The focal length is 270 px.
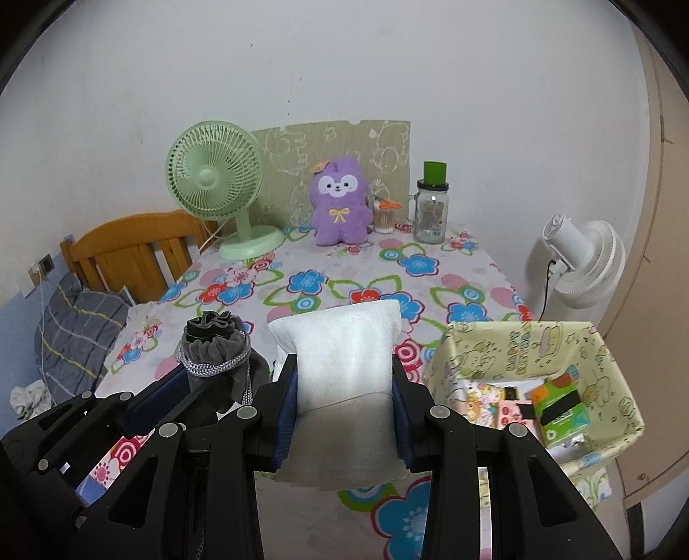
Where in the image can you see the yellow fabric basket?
[612,379]

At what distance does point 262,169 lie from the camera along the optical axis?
1.507 feet

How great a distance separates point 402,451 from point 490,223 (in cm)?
78.3

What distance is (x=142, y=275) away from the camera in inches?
31.39

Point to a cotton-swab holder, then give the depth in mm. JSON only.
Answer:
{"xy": [384, 218], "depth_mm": 620}

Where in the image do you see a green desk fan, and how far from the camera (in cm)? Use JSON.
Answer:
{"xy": [215, 181], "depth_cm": 43.3}

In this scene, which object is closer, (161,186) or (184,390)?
(184,390)

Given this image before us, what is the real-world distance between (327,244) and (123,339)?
1.865ft

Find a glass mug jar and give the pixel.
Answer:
[429, 216]

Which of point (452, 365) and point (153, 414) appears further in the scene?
point (452, 365)

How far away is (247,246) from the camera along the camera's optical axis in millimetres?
589

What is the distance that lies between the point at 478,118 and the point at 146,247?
1104 millimetres

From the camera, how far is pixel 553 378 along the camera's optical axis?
237 mm

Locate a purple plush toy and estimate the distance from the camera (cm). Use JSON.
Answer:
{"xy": [341, 203], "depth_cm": 56.4}

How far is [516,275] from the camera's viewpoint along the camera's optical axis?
0.770m

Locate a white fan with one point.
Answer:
(586, 263)

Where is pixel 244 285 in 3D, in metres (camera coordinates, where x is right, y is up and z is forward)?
(-0.188, 0.018, 0.487)

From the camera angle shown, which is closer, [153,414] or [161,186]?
[153,414]

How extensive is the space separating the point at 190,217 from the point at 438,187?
0.668 m

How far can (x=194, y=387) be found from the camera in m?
0.122

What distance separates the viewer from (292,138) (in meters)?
0.583

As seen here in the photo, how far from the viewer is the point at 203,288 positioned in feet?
1.610

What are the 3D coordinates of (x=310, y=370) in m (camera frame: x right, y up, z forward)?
(-0.013, -0.031, 0.105)
